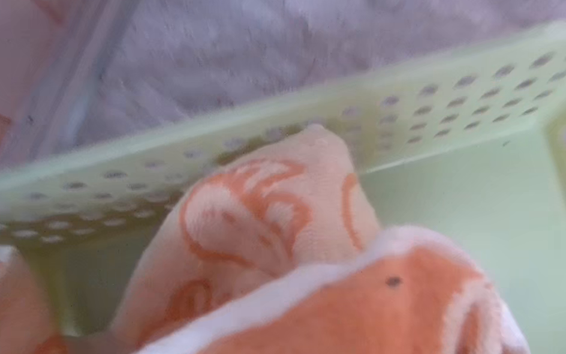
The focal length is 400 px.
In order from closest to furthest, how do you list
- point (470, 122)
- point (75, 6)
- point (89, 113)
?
point (470, 122) < point (89, 113) < point (75, 6)

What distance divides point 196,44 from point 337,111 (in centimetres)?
13.0

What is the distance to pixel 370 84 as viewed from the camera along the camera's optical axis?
0.14m

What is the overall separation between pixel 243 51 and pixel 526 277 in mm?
192

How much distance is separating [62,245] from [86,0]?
0.16 meters

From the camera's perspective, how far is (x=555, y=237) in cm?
18.4

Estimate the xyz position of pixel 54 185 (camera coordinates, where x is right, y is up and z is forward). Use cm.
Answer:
(-7.8, -0.4, 16.1)

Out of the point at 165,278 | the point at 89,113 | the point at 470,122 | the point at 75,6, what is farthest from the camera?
the point at 75,6

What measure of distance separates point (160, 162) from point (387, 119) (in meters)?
0.09

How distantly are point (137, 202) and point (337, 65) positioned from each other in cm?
12.2

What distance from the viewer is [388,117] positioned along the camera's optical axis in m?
0.16

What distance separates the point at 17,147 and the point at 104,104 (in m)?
0.09

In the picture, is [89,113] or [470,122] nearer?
[470,122]

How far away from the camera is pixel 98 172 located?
15.9 cm

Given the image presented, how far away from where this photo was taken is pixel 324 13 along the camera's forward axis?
0.24 metres

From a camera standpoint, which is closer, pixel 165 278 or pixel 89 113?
pixel 165 278

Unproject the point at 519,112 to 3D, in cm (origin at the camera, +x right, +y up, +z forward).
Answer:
(11.6, 3.0, 18.2)

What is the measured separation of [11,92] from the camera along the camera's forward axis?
303 mm

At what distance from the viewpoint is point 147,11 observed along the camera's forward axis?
0.858 ft

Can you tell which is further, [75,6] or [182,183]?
[75,6]

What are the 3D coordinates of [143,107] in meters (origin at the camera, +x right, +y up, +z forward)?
(-0.073, 0.034, 0.247)

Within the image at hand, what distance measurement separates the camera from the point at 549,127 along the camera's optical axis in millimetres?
189

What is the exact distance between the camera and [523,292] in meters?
0.18
